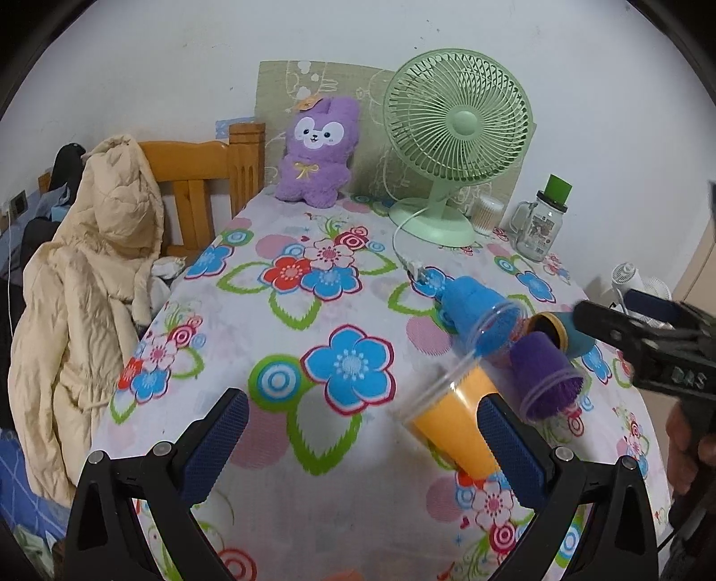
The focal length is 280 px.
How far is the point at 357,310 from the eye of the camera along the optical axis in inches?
11.81

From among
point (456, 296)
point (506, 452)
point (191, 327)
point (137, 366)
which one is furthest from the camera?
point (456, 296)

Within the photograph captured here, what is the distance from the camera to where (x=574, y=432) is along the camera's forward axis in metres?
0.215

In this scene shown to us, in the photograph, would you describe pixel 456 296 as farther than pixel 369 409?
Yes

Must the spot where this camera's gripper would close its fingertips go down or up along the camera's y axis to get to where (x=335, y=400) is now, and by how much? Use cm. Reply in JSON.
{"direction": "down", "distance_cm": 3.8}

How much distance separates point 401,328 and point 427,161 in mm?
243

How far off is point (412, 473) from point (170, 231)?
0.773 m

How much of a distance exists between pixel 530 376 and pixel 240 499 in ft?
0.842

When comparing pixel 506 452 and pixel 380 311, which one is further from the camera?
pixel 380 311

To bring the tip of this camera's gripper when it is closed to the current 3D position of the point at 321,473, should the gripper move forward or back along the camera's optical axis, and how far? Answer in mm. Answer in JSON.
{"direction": "forward", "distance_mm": 42}

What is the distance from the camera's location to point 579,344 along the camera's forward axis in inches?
10.24

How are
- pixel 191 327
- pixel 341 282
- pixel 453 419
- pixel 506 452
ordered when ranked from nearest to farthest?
pixel 506 452
pixel 453 419
pixel 191 327
pixel 341 282

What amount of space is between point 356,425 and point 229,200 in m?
0.589

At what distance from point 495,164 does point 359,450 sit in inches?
15.95

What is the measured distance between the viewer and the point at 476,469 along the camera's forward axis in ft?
0.519

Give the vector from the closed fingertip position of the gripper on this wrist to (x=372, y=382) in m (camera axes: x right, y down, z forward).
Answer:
(0.011, 0.027, 0.106)

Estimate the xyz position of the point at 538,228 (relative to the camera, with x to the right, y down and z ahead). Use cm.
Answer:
(35.7, -16.8, 45.2)

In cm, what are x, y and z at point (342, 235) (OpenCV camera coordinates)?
(-2.8, -11.9, 41.5)

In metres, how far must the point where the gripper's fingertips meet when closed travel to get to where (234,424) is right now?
0.062

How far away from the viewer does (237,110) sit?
421 mm

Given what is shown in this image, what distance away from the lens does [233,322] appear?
0.257m

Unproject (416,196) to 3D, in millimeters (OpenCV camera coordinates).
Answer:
(125, -257, 564)

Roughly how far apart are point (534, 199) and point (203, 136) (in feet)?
2.607

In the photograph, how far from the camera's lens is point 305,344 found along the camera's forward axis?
10.03 inches

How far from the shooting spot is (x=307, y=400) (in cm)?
21.4

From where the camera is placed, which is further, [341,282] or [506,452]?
[341,282]

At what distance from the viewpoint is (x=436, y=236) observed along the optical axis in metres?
0.448
